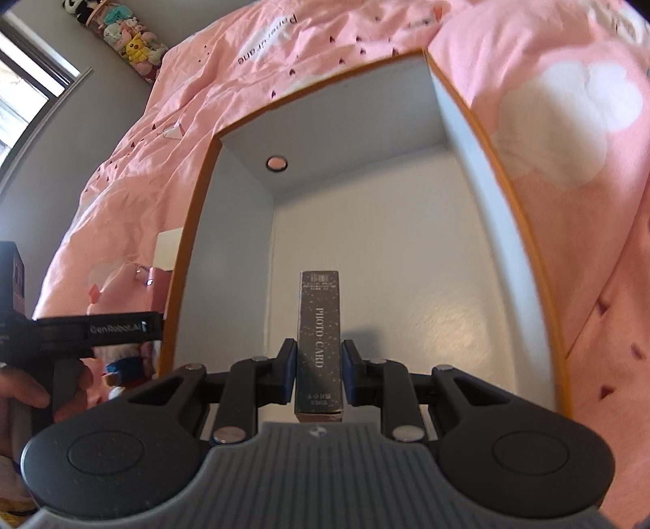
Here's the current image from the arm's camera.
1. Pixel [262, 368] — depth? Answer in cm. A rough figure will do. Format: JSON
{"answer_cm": 9}
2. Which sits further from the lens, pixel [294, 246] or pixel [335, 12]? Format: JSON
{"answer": "pixel [335, 12]"}
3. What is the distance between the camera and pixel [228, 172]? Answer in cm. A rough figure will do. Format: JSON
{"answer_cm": 26}
